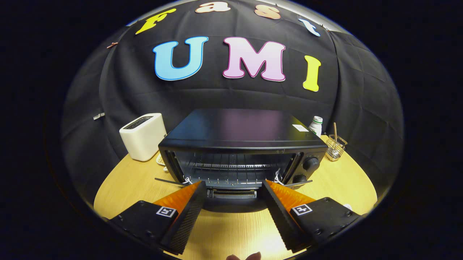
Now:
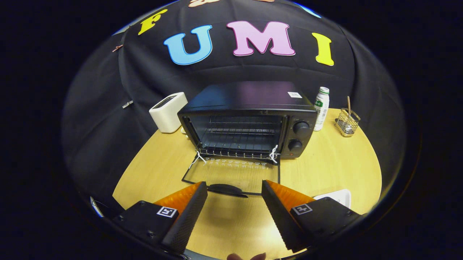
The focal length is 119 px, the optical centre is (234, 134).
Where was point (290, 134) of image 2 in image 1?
[298, 170]
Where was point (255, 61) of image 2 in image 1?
[244, 85]
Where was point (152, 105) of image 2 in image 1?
[123, 123]
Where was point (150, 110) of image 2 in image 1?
[121, 130]
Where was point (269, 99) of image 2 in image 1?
[279, 133]
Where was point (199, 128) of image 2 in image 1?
[182, 162]
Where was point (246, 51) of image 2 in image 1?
[237, 73]
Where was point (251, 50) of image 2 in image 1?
[242, 73]
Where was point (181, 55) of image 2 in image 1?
[166, 68]
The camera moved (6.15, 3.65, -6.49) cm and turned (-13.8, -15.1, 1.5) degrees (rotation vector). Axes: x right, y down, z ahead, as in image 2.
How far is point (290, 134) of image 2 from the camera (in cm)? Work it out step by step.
Match in image 1: (298, 170)
Lens distortion: too large to triangulate
Depth ≈ 24.9 cm
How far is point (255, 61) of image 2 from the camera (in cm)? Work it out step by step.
Match in image 1: (244, 85)
Lens distortion: too large to triangulate
Depth ≈ 53.7 cm
